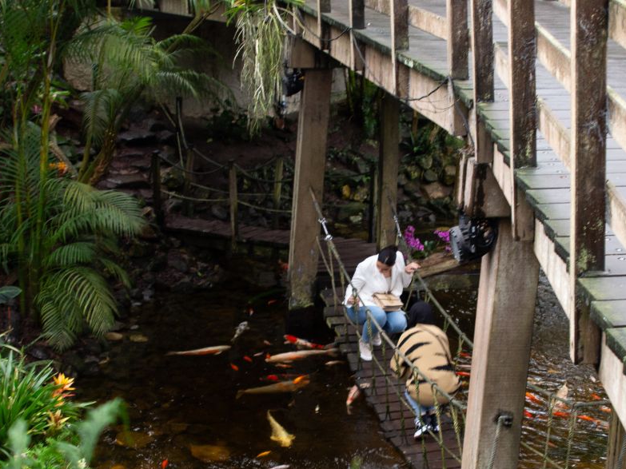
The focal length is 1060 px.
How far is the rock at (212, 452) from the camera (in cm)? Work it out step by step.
Endpoints: (190, 453), (230, 453)
True span ≈ 28.4 cm
Apparent span = 230 - 190 = 40 px
Distance from the camera = focal length * true span / apparent span = 1060 * 28.4 / 40 = 752.6 cm
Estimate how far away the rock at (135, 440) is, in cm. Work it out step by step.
Endpoints: (116, 436), (153, 440)
True span ≈ 27.7 cm
Apparent span = sqrt((153 - 116)^2 + (440 - 436)^2) = 37 px
Distance from the camera = focal length * true span / apparent span = 1060 * 27.7 / 37 = 793.6 cm
